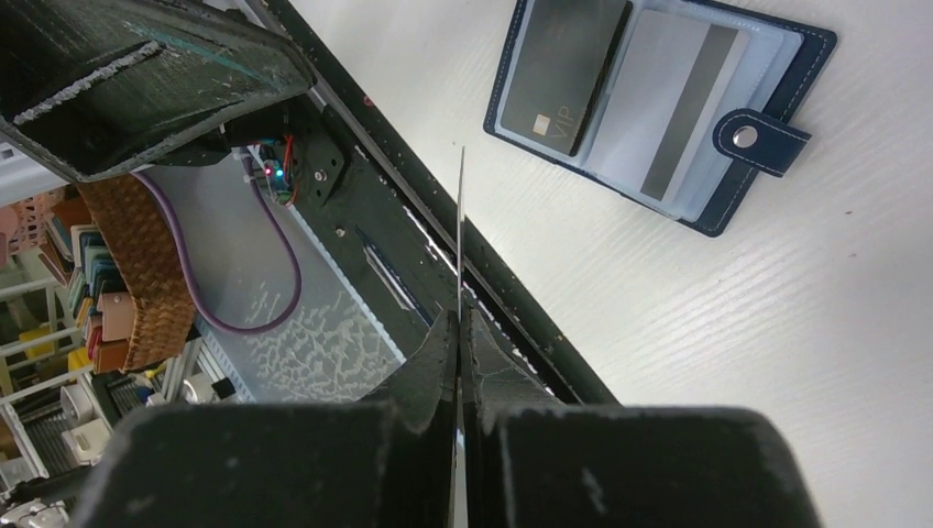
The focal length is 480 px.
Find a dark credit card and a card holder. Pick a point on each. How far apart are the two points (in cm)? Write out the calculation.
Dark credit card: at (574, 28), depth ≈ 25.8 cm
Card holder: at (671, 131), depth ≈ 24.3 cm
Difference in the image plane ≈ 7.6 cm
Depth difference = 25.8 - 24.3 = 1.5 cm
Total distance = √(difference in the image plane² + depth difference²) = √(7.6² + 1.5²) = 7.7 cm
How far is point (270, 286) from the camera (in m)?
0.564
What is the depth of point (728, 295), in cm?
26.1
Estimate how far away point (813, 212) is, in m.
0.227
